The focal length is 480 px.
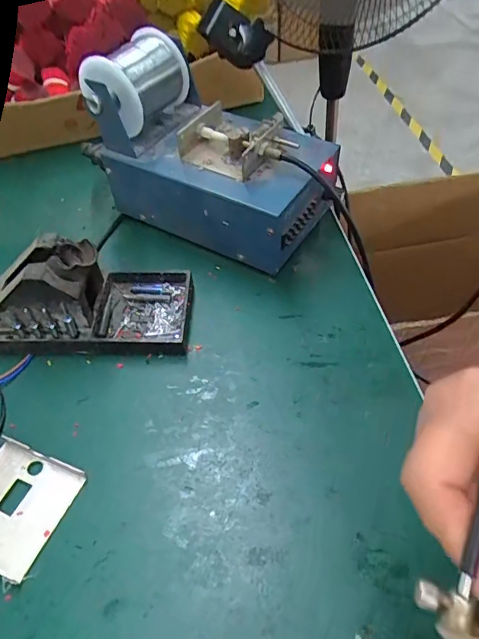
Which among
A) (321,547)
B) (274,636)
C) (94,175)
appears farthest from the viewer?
(94,175)

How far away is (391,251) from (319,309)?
23.10 inches

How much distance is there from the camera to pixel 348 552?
27.9cm

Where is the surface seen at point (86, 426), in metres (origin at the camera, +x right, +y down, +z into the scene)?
(-0.106, 0.075, 0.337)

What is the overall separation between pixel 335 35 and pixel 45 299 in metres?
0.88

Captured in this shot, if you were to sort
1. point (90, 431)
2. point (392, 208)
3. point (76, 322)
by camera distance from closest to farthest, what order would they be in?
point (90, 431) → point (76, 322) → point (392, 208)

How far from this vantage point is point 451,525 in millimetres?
159

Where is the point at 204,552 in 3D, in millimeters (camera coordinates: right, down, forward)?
(-20, 136, 284)

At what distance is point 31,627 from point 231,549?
0.377 feet

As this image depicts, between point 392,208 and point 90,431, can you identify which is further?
point 392,208

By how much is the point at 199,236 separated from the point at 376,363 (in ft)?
0.64

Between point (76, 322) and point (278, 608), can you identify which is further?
point (76, 322)

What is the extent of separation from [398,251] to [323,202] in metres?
0.54

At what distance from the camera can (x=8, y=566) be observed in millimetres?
279

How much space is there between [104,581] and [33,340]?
183mm

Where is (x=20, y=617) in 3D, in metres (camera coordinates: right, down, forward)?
(-0.121, 0.164, 0.267)

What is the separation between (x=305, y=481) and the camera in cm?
30.7

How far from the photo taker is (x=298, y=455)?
12.52 inches

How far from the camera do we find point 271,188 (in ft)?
1.29

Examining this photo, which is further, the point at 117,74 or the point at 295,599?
the point at 117,74

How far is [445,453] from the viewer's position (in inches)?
6.46

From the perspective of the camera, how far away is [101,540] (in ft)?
0.95

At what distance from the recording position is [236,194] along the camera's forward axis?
1.281 feet
